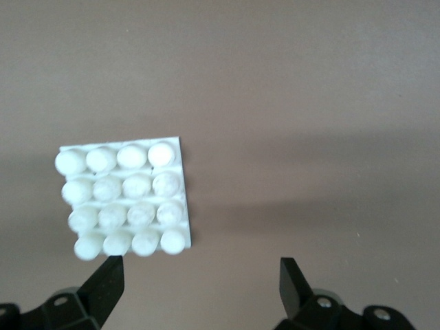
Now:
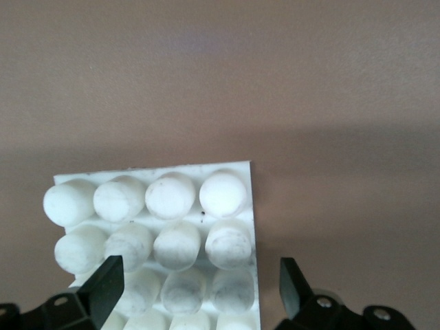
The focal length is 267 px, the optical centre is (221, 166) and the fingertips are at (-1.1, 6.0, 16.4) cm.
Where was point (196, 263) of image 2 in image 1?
[147, 195]
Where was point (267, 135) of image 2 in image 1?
[189, 121]
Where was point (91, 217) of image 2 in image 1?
[84, 171]
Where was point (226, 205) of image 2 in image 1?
[163, 160]
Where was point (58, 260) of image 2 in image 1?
[63, 196]
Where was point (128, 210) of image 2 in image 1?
[107, 164]
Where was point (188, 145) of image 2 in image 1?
[142, 127]
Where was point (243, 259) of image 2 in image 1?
[173, 191]
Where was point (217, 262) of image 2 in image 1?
[159, 193]
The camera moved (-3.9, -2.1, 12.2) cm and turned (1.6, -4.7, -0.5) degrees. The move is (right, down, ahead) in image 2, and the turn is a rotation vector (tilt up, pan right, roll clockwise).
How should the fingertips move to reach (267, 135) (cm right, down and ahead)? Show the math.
Match in image 1: (189, 121)
Lens distortion: small
Corrected for the turn = (189, 121) rotated by (-1.6, 4.7, 0.5) degrees = (211, 129)
Disparity in x = 211 - 267 = -56 px
Pixels from centre = 211 - 221 = -10 px
Depth = (focal length × move right - pixels from centre × move ahead) / disparity = (267 × (-3.9) - (-10) × 12.2) / (-56) = (-1041.3 - (-122)) / (-56) = -919.3 / (-56) = 16.4 cm
Right of the camera = (x - centre x) × depth / focal length = (267 - 221) × 16.4 / 267 = 2.8 cm
Down from the camera = (y - centre y) × depth / focal length = (135 - 166) × 16.4 / 267 = -1.9 cm
From the fingertips = (right, down, depth) - fingertips = (2.8, -1.9, 16.4) - (-1.1, 6.0, 16.4) = (3.9, -7.9, 0.0) cm
If I closed now, would that point be between the fingertips? no
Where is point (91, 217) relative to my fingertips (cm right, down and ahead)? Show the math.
Match in image 1: (84, 171)
Lens distortion: small
Corrected for the turn = (84, 171) rotated by (-1.6, 4.7, 0.5) degrees = (110, 177)
Disparity in y = 177 - 217 = -40 px
Pixels from centre = 177 - 166 = 11 px
Depth = (focal length × move down - pixels from centre × move ahead) / disparity = (267 × (-2.1) - 11 × 12.2) / (-40) = (-560.7 - 134.2) / (-40) = -694.9 / (-40) = 17.4 cm
Right of the camera = (x - centre x) × depth / focal length = (91 - 221) × 17.4 / 267 = -8.5 cm
Down from the camera = (y - centre y) × depth / focal length = (217 - 166) × 17.4 / 267 = 3.3 cm
From the fingertips = (right, down, depth) - fingertips = (-8.5, 3.3, 17.4) - (-1.1, 6.0, 16.4) = (-7.4, -2.7, 1.0) cm
If I closed now, would that point be between the fingertips? no
